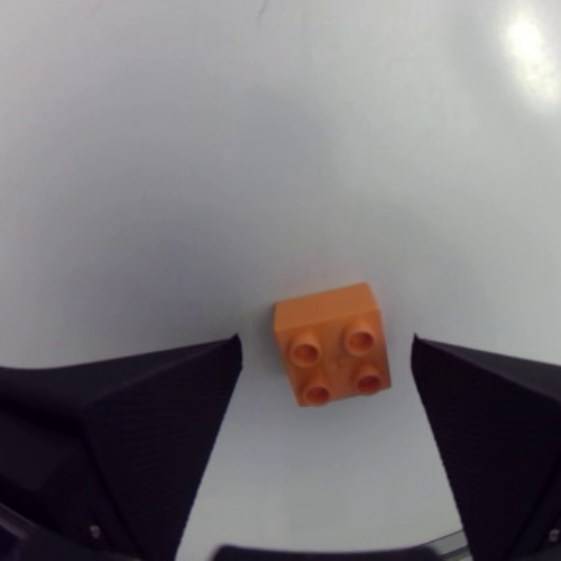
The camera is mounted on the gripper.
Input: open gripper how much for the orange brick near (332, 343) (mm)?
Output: around 31 millimeters
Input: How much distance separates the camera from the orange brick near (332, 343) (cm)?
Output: around 10.2 centimeters
